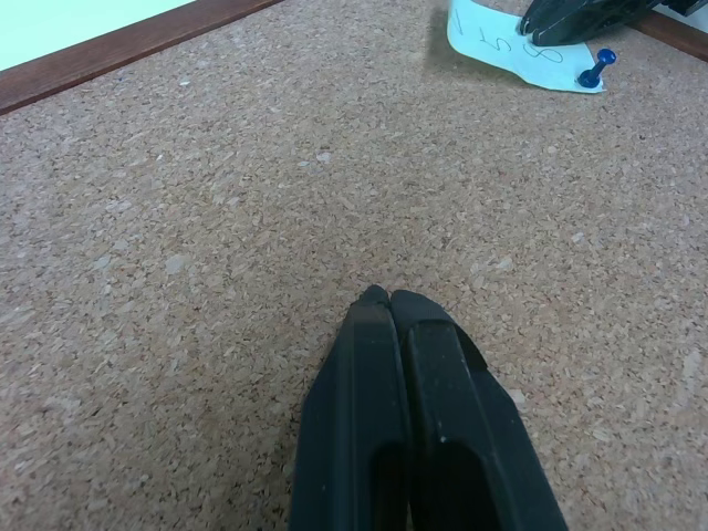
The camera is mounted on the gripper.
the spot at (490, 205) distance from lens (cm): 13
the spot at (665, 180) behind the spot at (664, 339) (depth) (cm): 3
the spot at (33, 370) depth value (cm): 9
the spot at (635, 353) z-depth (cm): 11
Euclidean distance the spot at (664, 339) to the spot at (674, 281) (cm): 2
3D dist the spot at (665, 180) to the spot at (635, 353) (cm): 7
